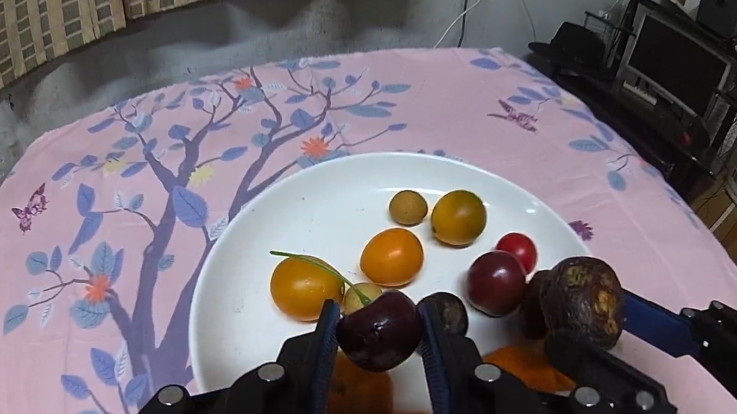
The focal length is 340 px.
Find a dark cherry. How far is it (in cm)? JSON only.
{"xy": [377, 337], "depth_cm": 9.9}
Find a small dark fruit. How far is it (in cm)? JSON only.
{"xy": [450, 307], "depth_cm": 17.1}
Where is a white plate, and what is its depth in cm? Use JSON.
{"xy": [326, 210], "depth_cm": 23.4}
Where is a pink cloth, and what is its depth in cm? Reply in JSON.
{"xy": [115, 342], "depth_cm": 15.8}
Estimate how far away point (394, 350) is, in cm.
10.2
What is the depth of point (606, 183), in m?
0.29
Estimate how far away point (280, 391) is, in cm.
7.3
